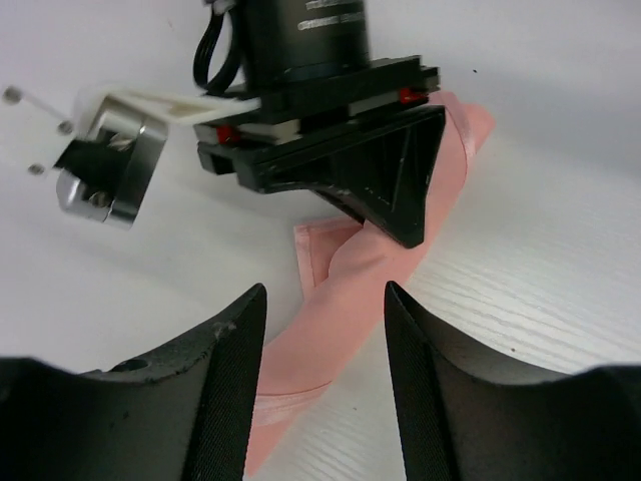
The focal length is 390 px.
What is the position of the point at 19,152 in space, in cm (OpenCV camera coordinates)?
(-25.7, -7.5, 32.5)

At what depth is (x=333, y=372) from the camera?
0.732 feet

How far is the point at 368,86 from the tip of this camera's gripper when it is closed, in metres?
0.08

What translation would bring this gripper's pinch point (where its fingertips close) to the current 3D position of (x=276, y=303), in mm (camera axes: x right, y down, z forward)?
(-30, 21, 104)

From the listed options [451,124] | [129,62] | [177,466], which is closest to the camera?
[177,466]

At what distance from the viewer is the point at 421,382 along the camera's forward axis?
0.290 ft

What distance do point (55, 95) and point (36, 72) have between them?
0.04 meters

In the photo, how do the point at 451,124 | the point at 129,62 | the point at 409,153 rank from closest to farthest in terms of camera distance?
the point at 409,153 < the point at 451,124 < the point at 129,62

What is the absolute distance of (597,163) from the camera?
240 mm

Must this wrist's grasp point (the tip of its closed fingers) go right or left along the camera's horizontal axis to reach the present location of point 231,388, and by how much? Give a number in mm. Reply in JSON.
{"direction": "left", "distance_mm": 22}

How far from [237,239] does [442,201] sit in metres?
0.14

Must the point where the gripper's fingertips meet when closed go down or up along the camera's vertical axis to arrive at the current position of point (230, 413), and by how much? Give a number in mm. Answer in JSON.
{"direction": "down", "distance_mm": 24}

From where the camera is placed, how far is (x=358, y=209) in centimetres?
19.1

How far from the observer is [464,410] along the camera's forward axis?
0.06 m

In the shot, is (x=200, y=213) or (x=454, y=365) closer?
(x=454, y=365)

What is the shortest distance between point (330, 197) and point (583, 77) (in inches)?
7.51

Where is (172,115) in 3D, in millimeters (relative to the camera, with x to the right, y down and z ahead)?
(-49, -41, 126)

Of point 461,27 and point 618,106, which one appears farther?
point 461,27

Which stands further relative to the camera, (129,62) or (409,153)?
(129,62)

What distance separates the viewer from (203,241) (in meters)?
0.27

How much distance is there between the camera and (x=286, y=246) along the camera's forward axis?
26.2 centimetres

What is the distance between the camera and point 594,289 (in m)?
0.22

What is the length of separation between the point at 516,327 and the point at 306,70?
0.595 ft

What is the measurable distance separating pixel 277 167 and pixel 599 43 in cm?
25.6

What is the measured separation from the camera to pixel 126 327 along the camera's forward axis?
0.27m

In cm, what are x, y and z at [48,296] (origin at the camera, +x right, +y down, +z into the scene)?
(-20.4, 4.0, 28.5)

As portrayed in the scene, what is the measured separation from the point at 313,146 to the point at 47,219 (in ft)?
0.87
